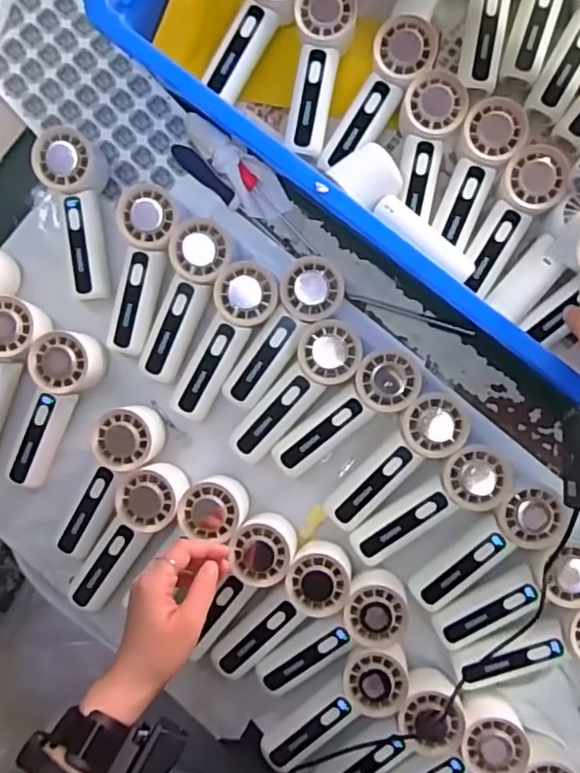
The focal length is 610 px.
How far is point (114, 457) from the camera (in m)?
0.552
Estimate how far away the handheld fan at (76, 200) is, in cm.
58.2
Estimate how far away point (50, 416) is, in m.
0.557
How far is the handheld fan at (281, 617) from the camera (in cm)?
56.7
